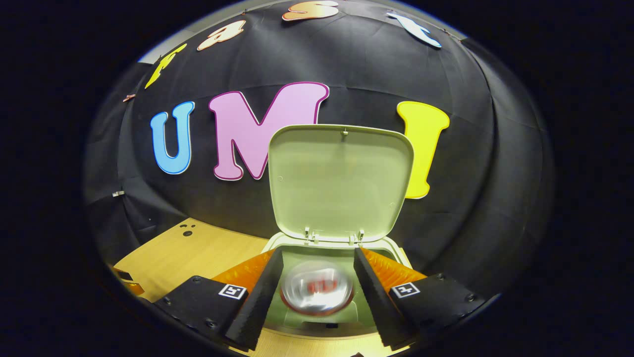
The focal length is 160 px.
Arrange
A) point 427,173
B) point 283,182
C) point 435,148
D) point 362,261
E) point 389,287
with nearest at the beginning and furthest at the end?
point 389,287
point 362,261
point 283,182
point 435,148
point 427,173

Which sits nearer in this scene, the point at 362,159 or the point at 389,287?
the point at 389,287

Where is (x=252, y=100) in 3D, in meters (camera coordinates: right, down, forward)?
(-0.166, -0.242, 0.335)

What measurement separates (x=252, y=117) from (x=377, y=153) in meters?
0.331

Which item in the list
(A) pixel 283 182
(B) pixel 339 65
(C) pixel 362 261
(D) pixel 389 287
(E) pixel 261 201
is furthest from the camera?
(E) pixel 261 201

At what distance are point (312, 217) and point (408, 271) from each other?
17.3cm

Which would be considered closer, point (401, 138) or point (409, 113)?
point (401, 138)

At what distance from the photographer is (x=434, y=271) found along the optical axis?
47.0cm

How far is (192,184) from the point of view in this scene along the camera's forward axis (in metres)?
0.484

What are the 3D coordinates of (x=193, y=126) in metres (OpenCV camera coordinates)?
(-0.406, -0.210, 0.370)

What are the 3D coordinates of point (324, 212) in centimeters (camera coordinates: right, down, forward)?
(1.0, 4.9, 23.2)

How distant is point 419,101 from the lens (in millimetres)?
283

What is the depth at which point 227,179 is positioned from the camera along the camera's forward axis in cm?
45.0

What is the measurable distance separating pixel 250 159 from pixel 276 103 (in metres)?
0.185

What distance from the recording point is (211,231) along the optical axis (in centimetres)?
64.5

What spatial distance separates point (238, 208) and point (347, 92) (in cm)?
53.7

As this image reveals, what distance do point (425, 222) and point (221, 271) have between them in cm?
74.7

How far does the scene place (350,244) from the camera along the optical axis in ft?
0.802

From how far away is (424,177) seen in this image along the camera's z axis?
371 millimetres

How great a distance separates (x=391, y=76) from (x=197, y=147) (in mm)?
610

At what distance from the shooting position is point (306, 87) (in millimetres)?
312

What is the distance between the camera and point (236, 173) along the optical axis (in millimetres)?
435

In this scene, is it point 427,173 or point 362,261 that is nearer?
point 362,261
